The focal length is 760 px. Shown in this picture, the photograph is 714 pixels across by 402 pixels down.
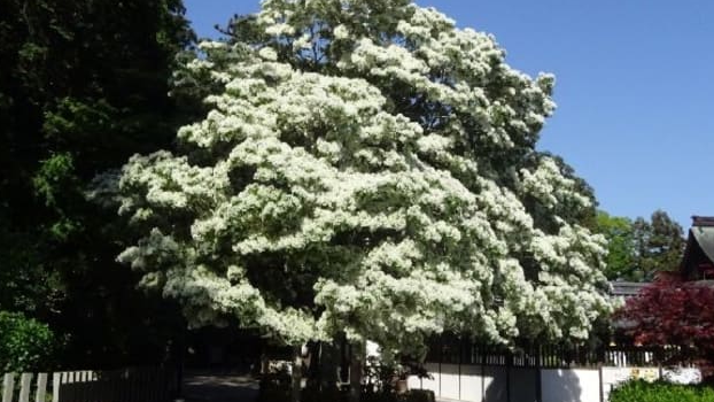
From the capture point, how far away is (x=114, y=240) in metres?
21.0

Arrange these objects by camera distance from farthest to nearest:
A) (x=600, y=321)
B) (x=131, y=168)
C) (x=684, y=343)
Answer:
(x=600, y=321), (x=131, y=168), (x=684, y=343)

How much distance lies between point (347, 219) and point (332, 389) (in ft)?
18.8

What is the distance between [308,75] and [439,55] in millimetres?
3718

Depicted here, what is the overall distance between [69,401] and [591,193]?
50.0m

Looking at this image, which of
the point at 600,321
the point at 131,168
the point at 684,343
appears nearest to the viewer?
the point at 684,343

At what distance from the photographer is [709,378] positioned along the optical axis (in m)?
15.7

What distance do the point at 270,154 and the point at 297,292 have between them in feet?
13.0

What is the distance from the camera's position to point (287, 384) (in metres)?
22.0

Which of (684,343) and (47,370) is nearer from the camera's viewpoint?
(684,343)

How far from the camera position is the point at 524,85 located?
23.1m

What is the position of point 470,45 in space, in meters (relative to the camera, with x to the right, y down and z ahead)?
(3.26, -4.49, 21.86)

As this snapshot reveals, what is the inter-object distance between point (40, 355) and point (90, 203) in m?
4.50

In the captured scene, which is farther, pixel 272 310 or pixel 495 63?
pixel 495 63

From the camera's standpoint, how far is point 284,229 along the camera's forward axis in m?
16.3

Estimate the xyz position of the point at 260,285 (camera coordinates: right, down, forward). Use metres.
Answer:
(-2.35, 2.04, 18.28)

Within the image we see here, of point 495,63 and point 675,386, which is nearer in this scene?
point 675,386

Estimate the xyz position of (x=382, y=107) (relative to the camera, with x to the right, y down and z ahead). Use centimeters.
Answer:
(68, -247, 1996)

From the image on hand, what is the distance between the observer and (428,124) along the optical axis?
21591 mm

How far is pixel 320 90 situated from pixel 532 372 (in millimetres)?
15490

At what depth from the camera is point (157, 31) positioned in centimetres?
2673

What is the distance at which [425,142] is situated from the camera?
19.1 metres

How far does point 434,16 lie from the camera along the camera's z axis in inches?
861
